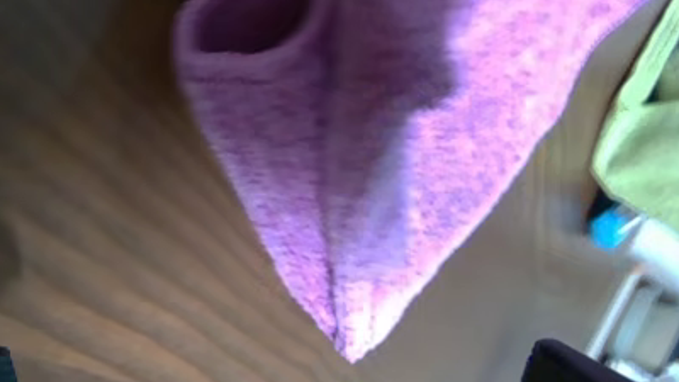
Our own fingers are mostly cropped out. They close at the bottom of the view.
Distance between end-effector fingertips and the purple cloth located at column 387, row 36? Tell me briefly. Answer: My estimate: 62 millimetres.
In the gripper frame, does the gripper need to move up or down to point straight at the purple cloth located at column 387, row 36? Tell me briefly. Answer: The gripper should go up.
